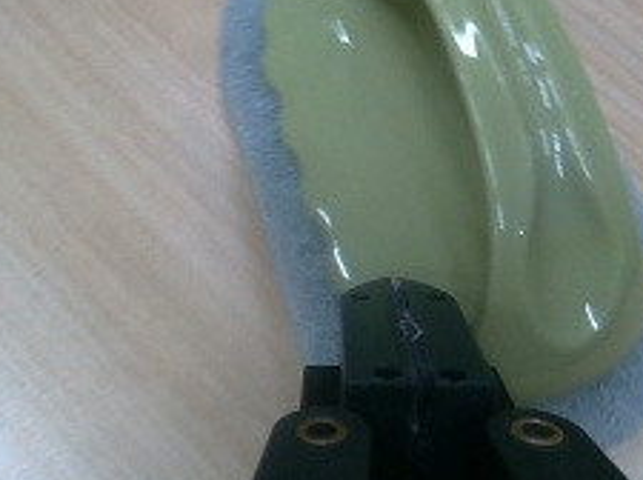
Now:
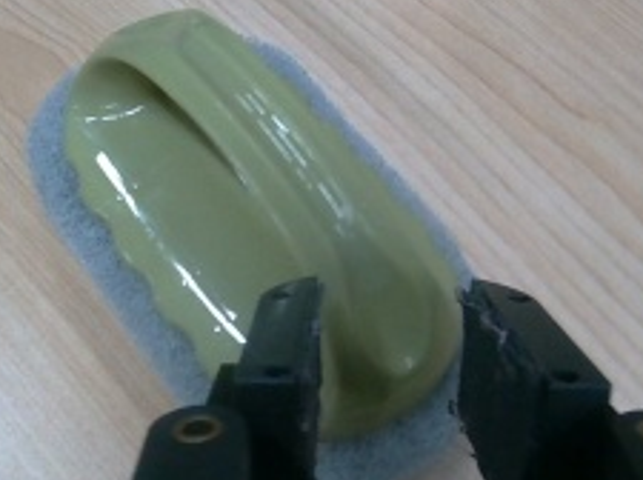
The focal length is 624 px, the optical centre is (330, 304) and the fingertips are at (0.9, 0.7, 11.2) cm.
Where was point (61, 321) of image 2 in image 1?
[215, 224]
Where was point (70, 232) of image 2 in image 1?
[238, 97]
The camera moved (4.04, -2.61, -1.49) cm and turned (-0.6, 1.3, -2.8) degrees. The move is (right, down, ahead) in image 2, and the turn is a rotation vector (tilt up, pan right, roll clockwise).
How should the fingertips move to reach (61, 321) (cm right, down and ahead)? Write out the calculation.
Same point in image 1: (215, 224)
Lens distortion: small
Without the rotation = (215, 224) rotated by (0.6, -1.3, 2.8) degrees = (204, 211)
Parallax in x = 204 - 61 = 143 px
Pixels from centre = 204 - 330 = -126 px
Depth = (focal length * move right - pixels from centre * move ahead) / parallax = (624 * 4.04 - (-126) * (-1.49)) / 143 = (2520.96 - 187.74) / 143 = 2333.22 / 143 = 16.3 cm
Right of the camera = (x - centre x) * depth / focal length = (61 - 330) * 16.3 / 624 = -7.0 cm
Down from the camera = (y - centre y) * depth / focal length = (321 - 304) * 16.3 / 624 = 0.4 cm
Offset = (right, down, depth) - fingertips = (-7.0, 0.4, 16.3) - (0.9, 0.7, 11.2) = (-7.9, -0.3, 5.1) cm
Would closing now pinch that exact spot? no
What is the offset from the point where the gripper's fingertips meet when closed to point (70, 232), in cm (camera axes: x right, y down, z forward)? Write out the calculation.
Same point in image 1: (238, 97)
Lens distortion: small
Without the rotation = (238, 97) rotated by (0.6, -1.3, 2.8) degrees = (234, 84)
Parallax in x = 234 - 70 = 164 px
Pixels from centre = 234 - 330 = -96 px
Depth = (focal length * move right - pixels from centre * move ahead) / parallax = (624 * 4.04 - (-96) * (-1.49)) / 164 = (2520.96 - 143.04) / 164 = 2377.92 / 164 = 14.5 cm
Right of the camera = (x - centre x) * depth / focal length = (70 - 330) * 14.5 / 624 = -6.0 cm
Down from the camera = (y - centre y) * depth / focal length = (232 - 304) * 14.5 / 624 = -1.7 cm
Offset = (right, down, depth) - fingertips = (-6.0, -1.7, 14.5) - (0.9, 0.7, 11.2) = (-6.9, -2.4, 3.3) cm
Would closing now pinch that exact spot? no
